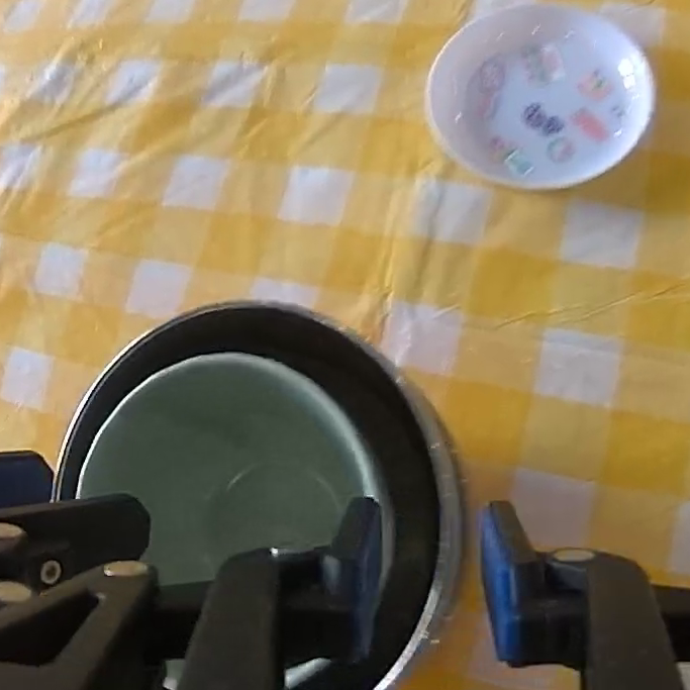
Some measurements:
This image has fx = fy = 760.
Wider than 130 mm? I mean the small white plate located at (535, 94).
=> no
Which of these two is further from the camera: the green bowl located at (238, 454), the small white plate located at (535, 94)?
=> small white plate
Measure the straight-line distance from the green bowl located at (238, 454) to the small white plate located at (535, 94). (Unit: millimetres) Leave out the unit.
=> 216
